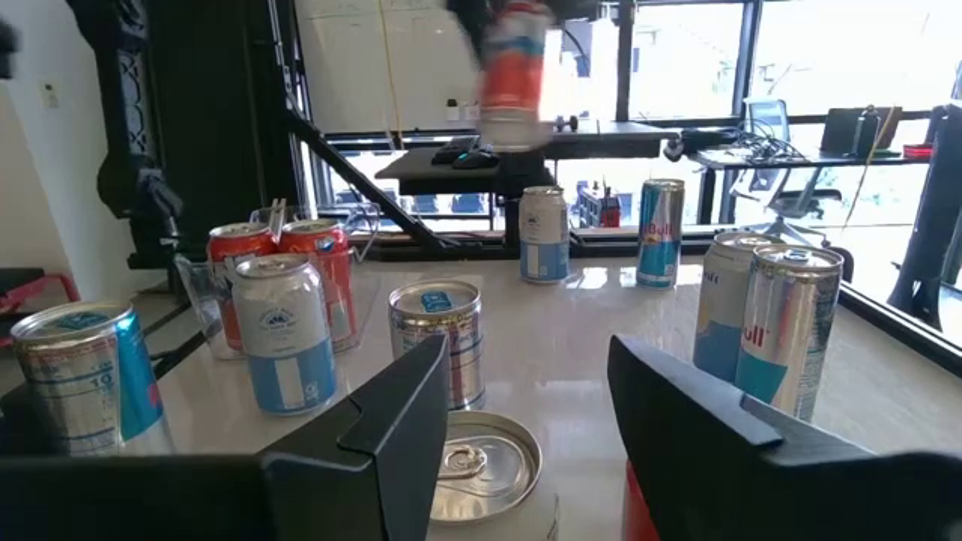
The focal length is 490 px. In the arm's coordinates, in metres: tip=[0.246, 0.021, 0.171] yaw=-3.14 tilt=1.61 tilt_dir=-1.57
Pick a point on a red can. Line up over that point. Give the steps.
Red can: at (316, 238)
Where the gripper would land: below the image
Error right in the image ≈ -0.172 m
Error up in the image ≈ 0.338 m
Image right, in the arm's axes = (cos(yaw), sin(yaw)) = (cos(-3.14), sin(-3.14)) = (-1.000, -0.002)
Image up, in the arm's axes = (-sin(yaw), cos(yaw)) = (0.002, -1.000)
Move = error right · image right + error up · image up = -0.172 · (-1.000, -0.002) + 0.338 · (0.002, -1.000) = (0.173, -0.338) m
Goal = tip + move = (0.246, 0.021) + (0.173, -0.338) = (0.419, -0.317) m
Length of the move = √(0.173² + (-0.338)²) = 0.380 m
Lined up already (within 0.02 m)? 0.380 ≥ 0.02, so no
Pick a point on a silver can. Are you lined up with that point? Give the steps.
Silver can: at (278, 295)
Where the gripper would land: below the image
Error right in the image ≈ -0.169 m
Error up in the image ≈ 0.236 m
Image right, in the arm's axes = (cos(yaw), sin(yaw)) = (cos(-3.14), sin(-3.14)) = (-1.000, -0.002)
Image up, in the arm's axes = (-sin(yaw), cos(yaw)) = (0.002, -1.000)
Move = error right · image right + error up · image up = -0.169 · (-1.000, -0.002) + 0.236 · (0.002, -1.000) = (0.169, -0.236) m
Goal = tip + move = (0.246, 0.021) + (0.169, -0.236) = (0.415, -0.215) m
Length of the move = √(0.169² + (-0.236)²) = 0.290 m
Lined up (within 0.02 m)? 0.290 ≥ 0.02, so no
